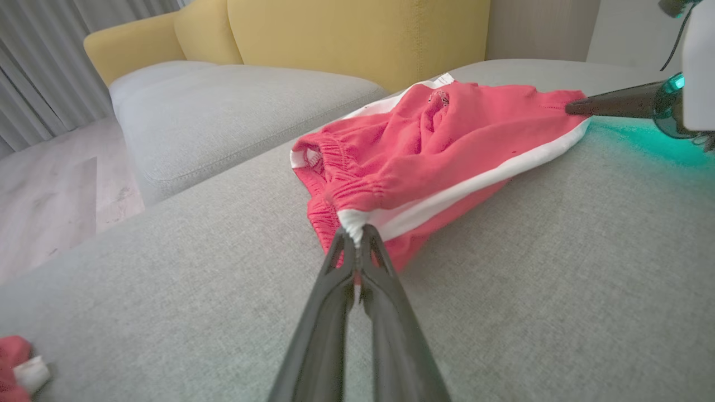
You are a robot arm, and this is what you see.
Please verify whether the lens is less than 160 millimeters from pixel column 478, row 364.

yes

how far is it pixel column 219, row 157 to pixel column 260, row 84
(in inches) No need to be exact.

Straight line: 13 inches.

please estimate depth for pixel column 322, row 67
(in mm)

Its depth is about 858 millimeters.

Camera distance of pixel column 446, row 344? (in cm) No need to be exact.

About 13 centimeters from the camera.

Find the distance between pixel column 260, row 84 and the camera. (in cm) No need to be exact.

69 centimeters.

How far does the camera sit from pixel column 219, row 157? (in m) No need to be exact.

0.46 meters, roughly.

